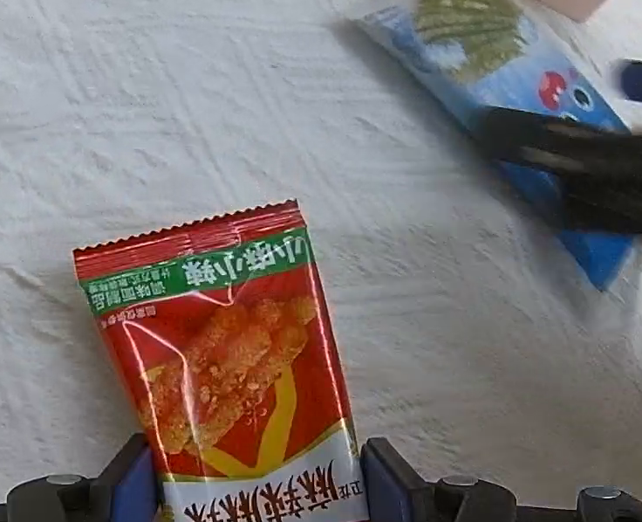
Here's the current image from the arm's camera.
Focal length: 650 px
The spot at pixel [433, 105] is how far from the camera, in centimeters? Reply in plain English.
About 25.3 cm.
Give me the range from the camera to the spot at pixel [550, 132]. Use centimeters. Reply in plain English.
Estimated at 19.0 cm.
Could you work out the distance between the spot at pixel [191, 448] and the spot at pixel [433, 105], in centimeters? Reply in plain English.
About 17.3 cm apart.
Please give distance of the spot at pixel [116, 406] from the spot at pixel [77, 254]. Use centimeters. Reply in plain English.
They're about 4.6 cm apart.
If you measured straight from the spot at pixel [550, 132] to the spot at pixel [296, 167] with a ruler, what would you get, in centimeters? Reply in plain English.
Roughly 8.4 cm in a straight line.
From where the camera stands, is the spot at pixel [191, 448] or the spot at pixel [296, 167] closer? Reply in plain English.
The spot at pixel [191, 448] is closest.
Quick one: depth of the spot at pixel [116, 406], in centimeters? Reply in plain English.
Roughly 16.6 cm.
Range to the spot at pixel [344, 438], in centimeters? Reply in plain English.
About 14.3 cm from the camera.
